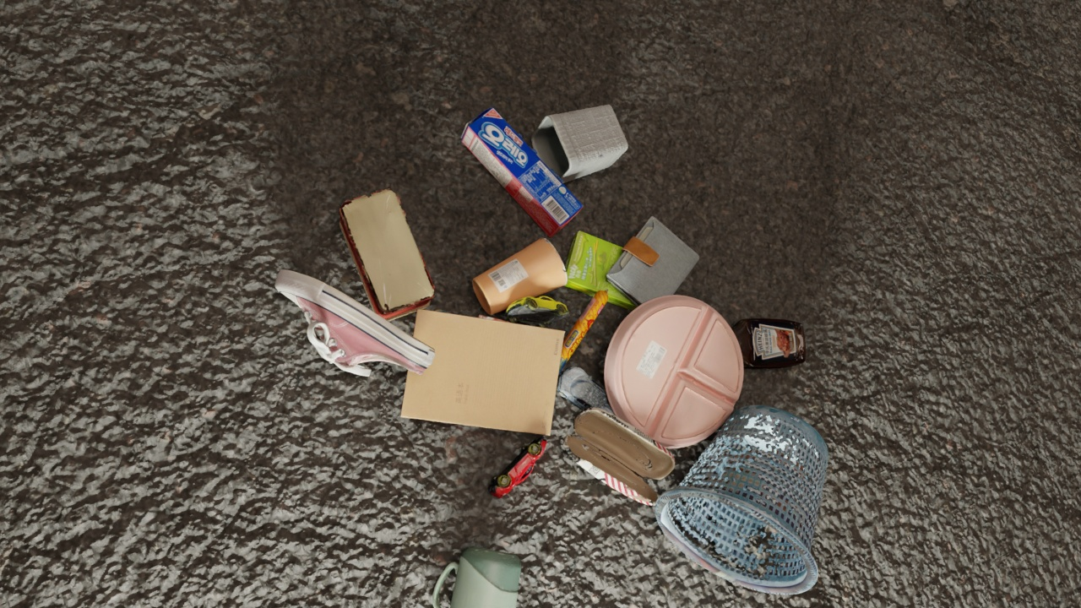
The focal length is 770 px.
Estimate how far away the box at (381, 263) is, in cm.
107.6
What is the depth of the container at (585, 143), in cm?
119.7
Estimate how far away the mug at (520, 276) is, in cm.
112.5
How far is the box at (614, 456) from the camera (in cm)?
110.6
